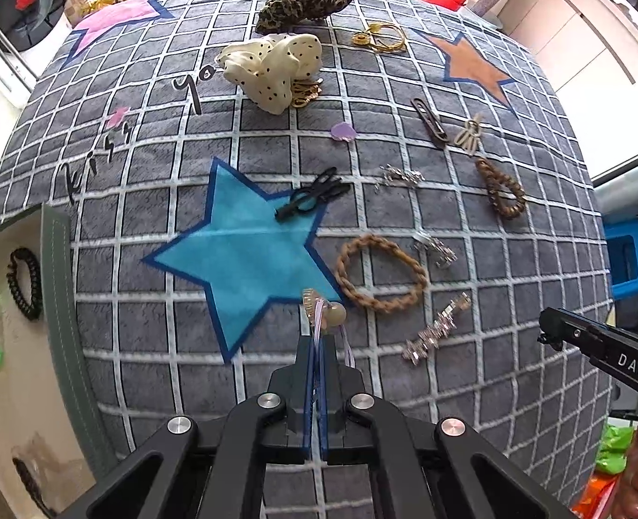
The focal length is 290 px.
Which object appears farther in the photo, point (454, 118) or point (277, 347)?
point (454, 118)

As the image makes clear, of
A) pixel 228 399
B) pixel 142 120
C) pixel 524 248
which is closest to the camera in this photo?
pixel 228 399

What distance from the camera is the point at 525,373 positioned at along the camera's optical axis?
0.624 feet

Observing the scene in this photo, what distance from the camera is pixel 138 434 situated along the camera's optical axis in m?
0.141

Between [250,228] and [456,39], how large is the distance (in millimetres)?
370

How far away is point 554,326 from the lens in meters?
0.148

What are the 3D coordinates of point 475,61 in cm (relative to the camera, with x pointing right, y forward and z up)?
(19.9, 26.4, 25.6)

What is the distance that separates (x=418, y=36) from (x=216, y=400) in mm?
413

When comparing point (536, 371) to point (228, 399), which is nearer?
point (228, 399)

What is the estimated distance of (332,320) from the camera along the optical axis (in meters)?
0.145

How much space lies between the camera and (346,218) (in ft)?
0.630

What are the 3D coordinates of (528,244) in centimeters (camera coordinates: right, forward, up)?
(19.1, 21.4, 1.5)

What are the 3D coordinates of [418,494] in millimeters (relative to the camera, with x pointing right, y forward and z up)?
(21, 43, -49)

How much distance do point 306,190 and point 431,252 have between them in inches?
3.88

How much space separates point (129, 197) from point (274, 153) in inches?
4.37

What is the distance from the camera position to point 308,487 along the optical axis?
5.97 inches

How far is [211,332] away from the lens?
0.165 meters

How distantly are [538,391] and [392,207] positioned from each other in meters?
0.219

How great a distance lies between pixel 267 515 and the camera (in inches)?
5.60

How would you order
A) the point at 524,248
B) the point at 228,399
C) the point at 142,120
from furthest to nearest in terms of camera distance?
the point at 524,248, the point at 142,120, the point at 228,399

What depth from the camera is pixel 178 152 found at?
0.185 metres

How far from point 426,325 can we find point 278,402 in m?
0.140
